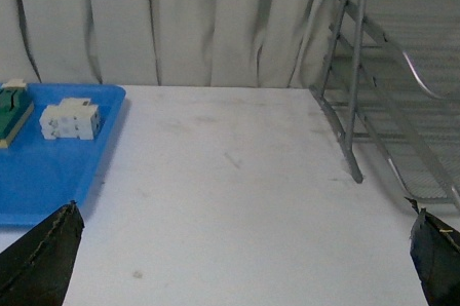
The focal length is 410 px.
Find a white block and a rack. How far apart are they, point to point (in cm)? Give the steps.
White block: at (70, 120), depth ≈ 58.1 cm
Rack: at (351, 76), depth ≈ 53.8 cm
Difference in the image plane ≈ 38.8 cm
Depth difference = 58.1 - 53.8 = 4.3 cm
Straight-line distance = √(difference in the image plane² + depth difference²) = √(38.8² + 4.3²) = 39.0 cm
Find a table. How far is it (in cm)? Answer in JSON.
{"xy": [215, 179], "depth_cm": 53.1}
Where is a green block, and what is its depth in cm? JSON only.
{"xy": [2, 113], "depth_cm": 59.8}
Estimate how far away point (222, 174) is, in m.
0.54
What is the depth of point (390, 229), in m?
0.46
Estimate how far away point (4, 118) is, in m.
0.58
